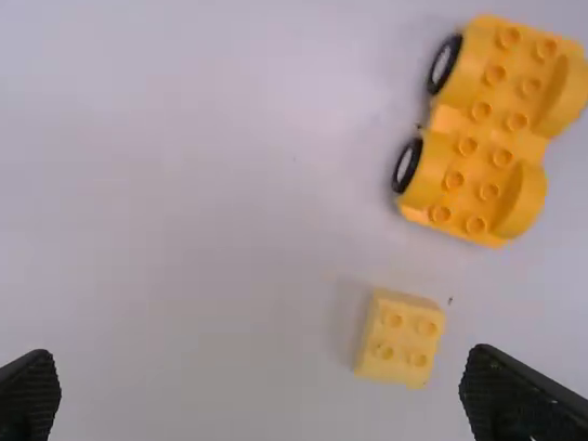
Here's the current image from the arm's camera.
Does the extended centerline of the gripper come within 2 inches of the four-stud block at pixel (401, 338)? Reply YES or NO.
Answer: NO
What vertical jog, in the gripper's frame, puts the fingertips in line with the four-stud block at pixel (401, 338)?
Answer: 2.7 inches down
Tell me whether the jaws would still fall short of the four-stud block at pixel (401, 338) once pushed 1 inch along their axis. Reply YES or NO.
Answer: YES
